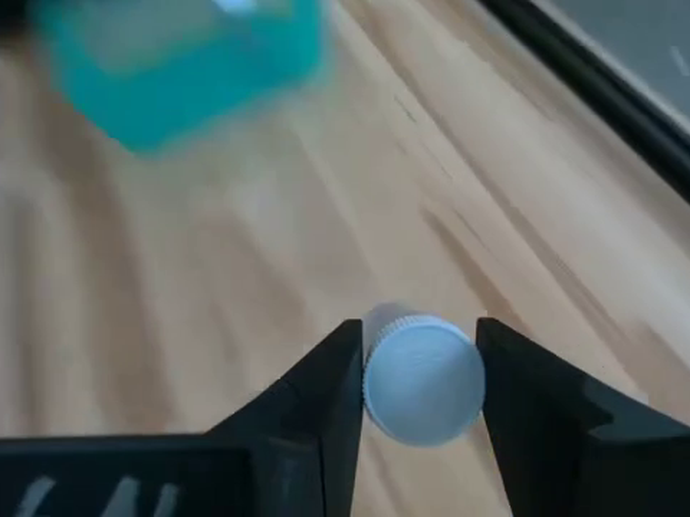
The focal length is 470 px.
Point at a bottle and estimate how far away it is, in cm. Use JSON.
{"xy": [424, 376], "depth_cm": 9.0}
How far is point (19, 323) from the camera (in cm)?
28.5
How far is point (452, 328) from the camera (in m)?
0.092
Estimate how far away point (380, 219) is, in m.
0.286
